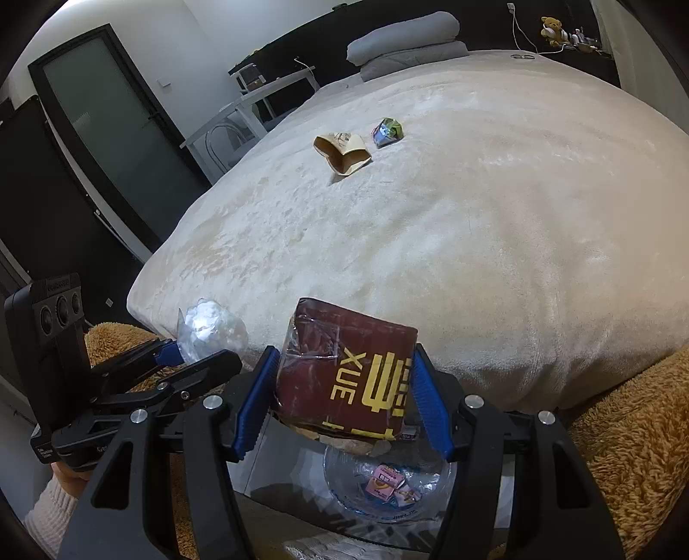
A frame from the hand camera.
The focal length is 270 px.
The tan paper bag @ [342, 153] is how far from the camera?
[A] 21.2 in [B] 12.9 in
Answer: B
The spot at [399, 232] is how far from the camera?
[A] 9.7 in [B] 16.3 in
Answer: A
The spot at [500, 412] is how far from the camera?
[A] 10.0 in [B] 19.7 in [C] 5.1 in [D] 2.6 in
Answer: D
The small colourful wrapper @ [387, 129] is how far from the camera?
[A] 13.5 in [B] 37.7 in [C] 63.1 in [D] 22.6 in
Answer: A
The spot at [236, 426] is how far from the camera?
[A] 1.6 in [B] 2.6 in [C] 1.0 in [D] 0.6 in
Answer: B
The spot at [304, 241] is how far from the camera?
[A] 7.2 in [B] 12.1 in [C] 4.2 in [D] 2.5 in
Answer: B
